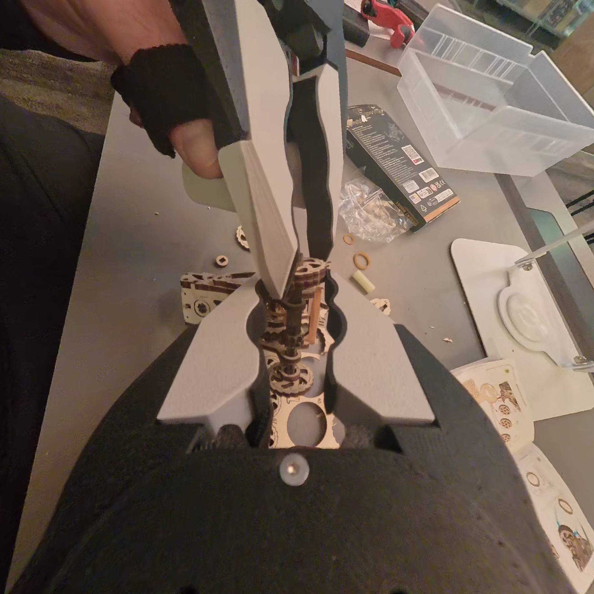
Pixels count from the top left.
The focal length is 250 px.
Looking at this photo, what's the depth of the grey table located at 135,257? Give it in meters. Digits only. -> 0.201
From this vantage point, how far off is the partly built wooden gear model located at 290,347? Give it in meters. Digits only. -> 0.142
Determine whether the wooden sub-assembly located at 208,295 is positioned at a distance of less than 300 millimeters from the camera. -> Yes.
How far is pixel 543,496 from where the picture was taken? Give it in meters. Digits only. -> 0.222
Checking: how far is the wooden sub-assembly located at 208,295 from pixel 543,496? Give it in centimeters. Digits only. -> 33.5
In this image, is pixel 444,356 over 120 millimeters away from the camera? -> Yes.
